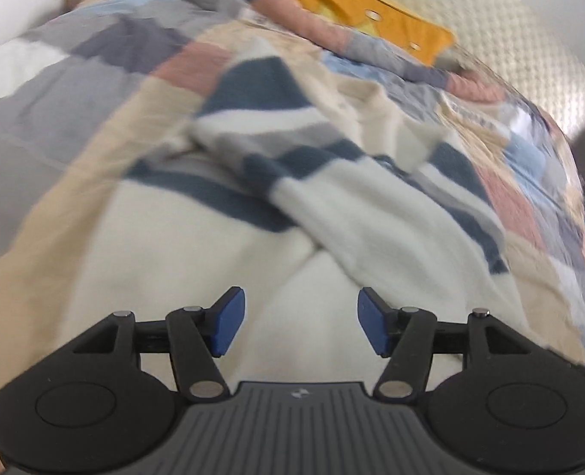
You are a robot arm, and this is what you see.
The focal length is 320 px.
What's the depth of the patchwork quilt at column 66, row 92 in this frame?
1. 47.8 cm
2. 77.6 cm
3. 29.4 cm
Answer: 3.
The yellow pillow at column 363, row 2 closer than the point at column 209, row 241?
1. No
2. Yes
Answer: 1.
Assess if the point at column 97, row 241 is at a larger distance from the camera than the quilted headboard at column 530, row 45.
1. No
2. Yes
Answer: 1.
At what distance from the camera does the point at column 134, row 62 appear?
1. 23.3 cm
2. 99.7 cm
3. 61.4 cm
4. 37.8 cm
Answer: 4.
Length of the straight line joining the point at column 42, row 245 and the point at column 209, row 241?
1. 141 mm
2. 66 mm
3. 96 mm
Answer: 1.
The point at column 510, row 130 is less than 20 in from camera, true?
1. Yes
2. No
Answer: 2.
